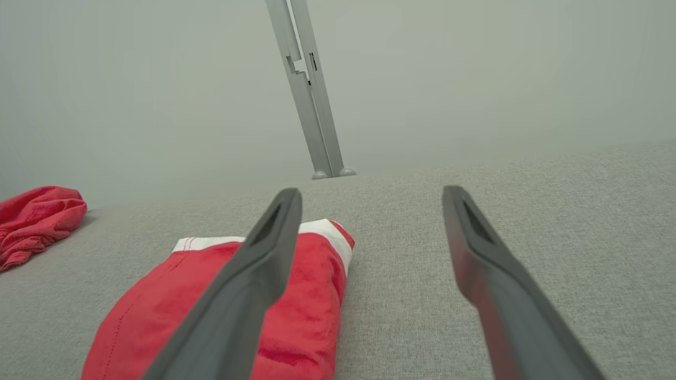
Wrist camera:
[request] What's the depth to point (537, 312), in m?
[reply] 0.066 m
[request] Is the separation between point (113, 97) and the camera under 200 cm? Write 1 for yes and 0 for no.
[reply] 1
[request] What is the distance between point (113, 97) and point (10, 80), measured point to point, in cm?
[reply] 28.2 cm
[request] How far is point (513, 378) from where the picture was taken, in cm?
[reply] 6.1 cm
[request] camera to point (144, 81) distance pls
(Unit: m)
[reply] 0.801 m
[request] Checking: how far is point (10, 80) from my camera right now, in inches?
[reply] 33.9 in
